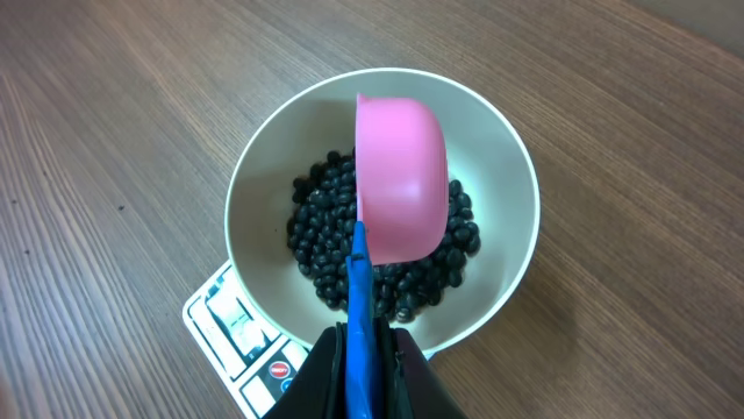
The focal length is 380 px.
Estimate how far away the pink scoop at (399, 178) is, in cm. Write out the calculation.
Physical span ≈ 3.4 cm
Edge pixels: (357, 180), (447, 176)
Span in the image = √((447 − 357)² + (180 − 176)²) = 90 px
Distance = focal length × physical span / span in the image = 380 × 3.4 / 90 = 14.4 cm
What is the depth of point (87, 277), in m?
0.326
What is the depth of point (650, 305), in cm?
25.3
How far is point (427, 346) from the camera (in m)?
0.178
